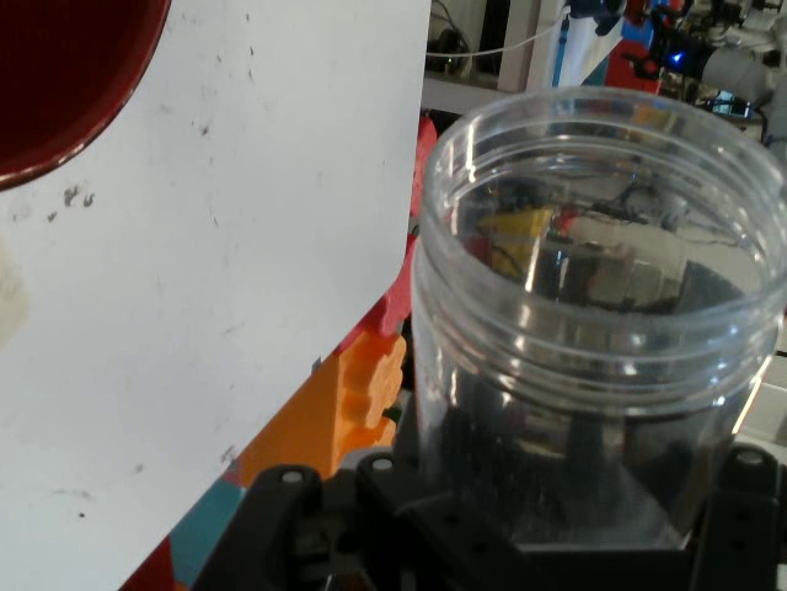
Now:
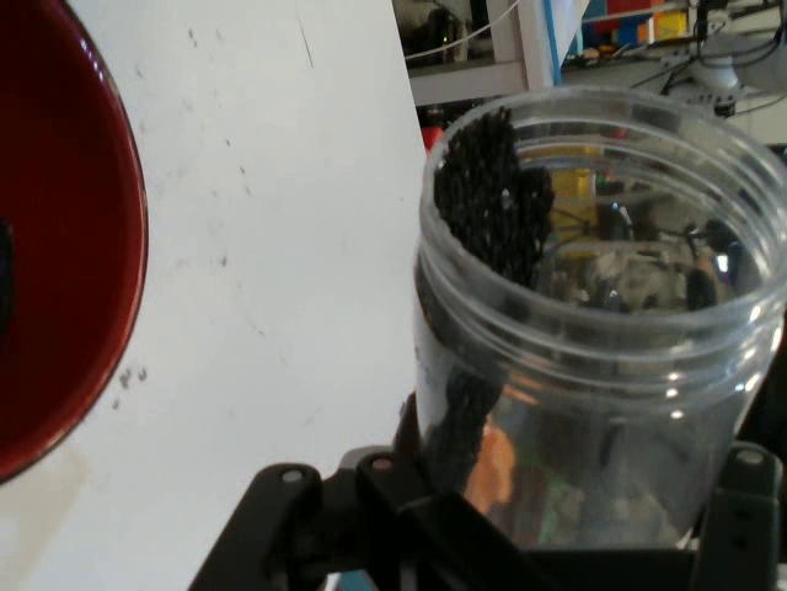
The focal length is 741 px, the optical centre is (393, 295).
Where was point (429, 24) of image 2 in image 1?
[440, 41]
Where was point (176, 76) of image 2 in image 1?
out of view
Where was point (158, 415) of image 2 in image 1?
[90, 250]
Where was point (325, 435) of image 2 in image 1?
[239, 353]
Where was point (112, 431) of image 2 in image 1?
[40, 243]
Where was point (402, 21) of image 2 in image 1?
hidden
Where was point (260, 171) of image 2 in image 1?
[267, 61]
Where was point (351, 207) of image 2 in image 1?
[336, 144]
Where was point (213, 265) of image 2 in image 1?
[193, 128]
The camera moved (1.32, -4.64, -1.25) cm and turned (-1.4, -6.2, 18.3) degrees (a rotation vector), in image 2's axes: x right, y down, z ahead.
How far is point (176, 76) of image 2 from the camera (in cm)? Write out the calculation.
Same point in image 1: out of view, so can't triangulate
Depth by eye: about 36.5 cm
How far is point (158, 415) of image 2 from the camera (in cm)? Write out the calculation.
Same point in image 1: (90, 250)
Lens distortion: small
Without the rotation = (90, 250) rotated by (1.4, 6.2, -18.3) degrees = (177, 316)
Disparity in y = 316 - 415 = -99 px
Pixels from centre = 316 - 295 = 21 px
Depth = (focal length * move down - pixels from centre * move ahead) / disparity = (741 * (-4.64) - 21 * (-1.25)) / (-99) = (-3438.24 - (-26.25)) / (-99) = -3411.99 / (-99) = 34.5 cm
